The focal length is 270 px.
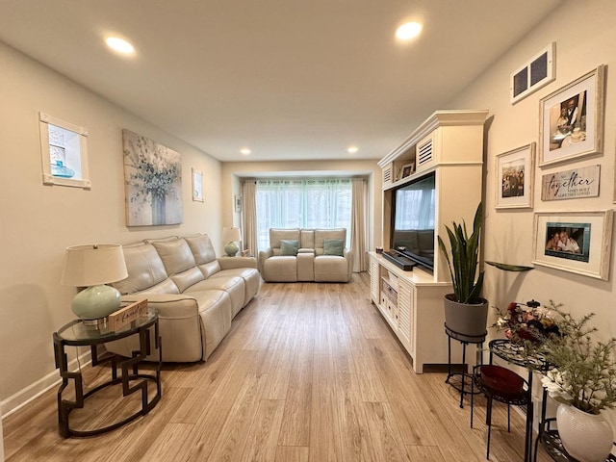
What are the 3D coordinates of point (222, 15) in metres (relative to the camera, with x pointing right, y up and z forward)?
(-0.47, 1.20, 1.49)

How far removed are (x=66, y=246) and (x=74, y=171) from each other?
0.62 metres

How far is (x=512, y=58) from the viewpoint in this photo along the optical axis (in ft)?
5.83

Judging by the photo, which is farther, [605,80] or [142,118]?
[142,118]

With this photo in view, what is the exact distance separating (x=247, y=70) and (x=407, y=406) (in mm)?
2649

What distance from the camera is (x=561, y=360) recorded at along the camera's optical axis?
112cm

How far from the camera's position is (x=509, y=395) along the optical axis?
1393mm

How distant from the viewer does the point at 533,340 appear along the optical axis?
135 cm

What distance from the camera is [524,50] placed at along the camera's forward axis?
5.53 feet

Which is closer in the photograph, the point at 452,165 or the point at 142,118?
the point at 452,165

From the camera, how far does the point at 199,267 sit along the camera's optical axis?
363 cm

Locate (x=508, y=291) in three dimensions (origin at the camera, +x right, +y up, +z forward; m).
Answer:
(1.38, -0.41, 1.83)

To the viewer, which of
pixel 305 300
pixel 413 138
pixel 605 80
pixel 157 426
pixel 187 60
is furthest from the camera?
pixel 305 300

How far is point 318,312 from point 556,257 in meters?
2.55

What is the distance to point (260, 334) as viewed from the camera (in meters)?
2.85

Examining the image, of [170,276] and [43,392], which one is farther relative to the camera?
[170,276]

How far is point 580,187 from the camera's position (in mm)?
1318

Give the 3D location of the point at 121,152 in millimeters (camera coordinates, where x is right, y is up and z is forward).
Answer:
(-1917, 807, 2746)

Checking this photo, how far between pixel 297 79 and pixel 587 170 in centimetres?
192

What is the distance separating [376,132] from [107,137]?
9.96 feet

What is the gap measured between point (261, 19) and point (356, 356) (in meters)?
2.58

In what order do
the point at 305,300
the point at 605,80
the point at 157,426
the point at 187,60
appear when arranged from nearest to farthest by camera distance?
1. the point at 605,80
2. the point at 157,426
3. the point at 187,60
4. the point at 305,300

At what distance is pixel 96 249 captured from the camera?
5.60 feet
